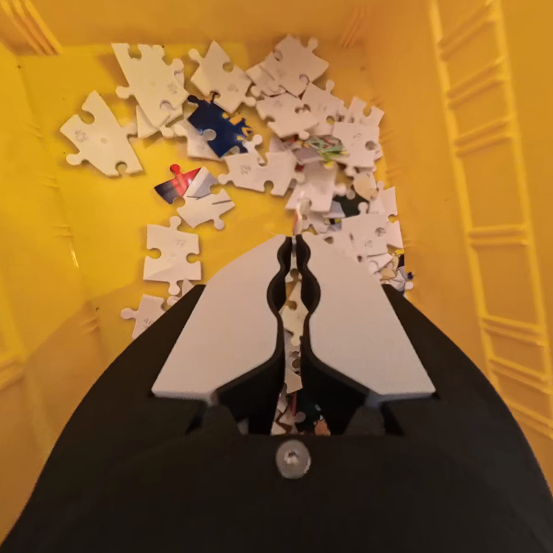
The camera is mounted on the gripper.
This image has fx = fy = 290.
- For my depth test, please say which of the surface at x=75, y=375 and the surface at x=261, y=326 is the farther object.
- The surface at x=75, y=375
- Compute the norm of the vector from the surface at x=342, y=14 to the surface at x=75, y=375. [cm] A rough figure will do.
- 22 centimeters
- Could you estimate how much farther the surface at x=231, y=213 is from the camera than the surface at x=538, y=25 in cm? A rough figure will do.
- 7 centimeters
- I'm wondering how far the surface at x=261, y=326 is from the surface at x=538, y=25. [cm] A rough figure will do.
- 15 centimeters
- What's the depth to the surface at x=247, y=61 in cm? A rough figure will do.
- 15 centimeters
